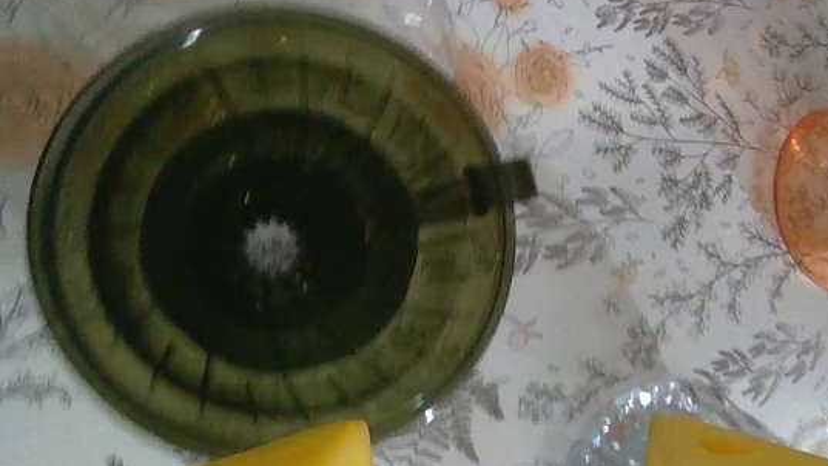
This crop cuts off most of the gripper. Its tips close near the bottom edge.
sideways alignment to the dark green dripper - Left by 3.2 in
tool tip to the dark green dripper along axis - 4.6 in
